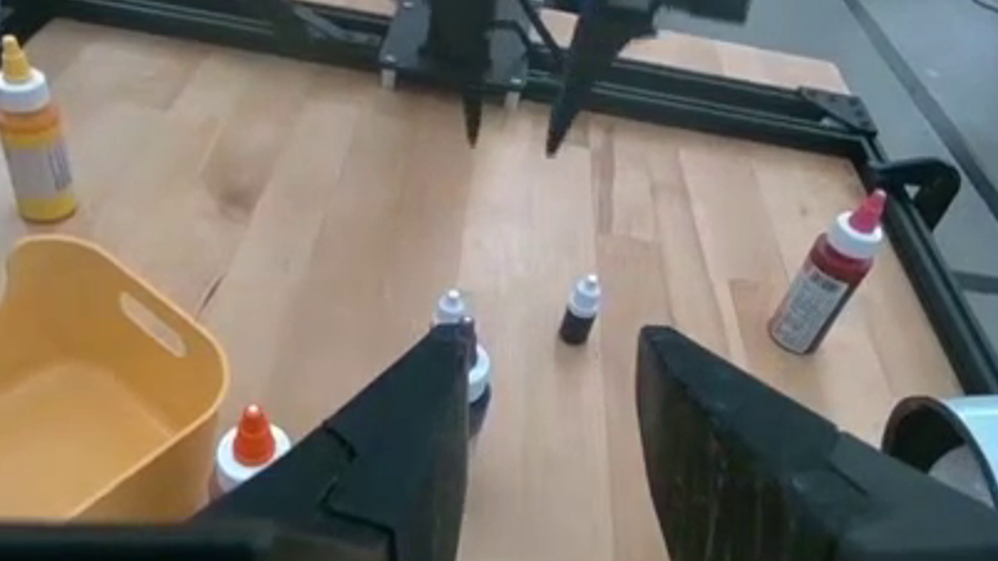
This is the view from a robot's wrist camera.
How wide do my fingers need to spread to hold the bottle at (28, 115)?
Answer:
33 mm
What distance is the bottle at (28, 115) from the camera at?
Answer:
456 mm
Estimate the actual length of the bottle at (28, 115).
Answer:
112 mm
